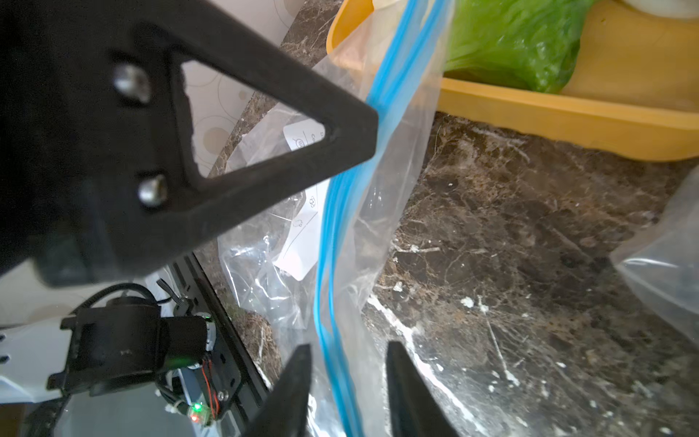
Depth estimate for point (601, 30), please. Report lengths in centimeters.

20.9 centimeters

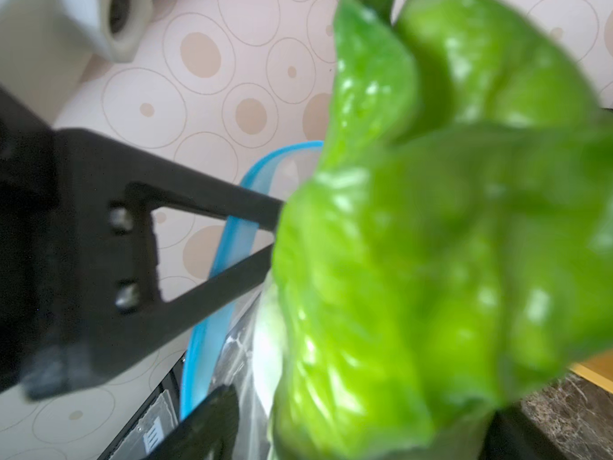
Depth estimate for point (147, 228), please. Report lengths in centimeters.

10.6 centimeters

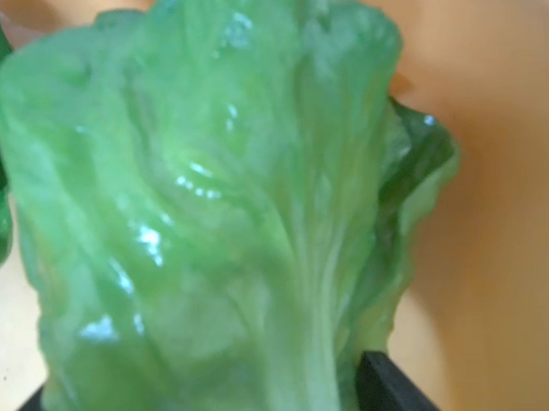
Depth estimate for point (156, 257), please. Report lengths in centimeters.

5.9 centimeters

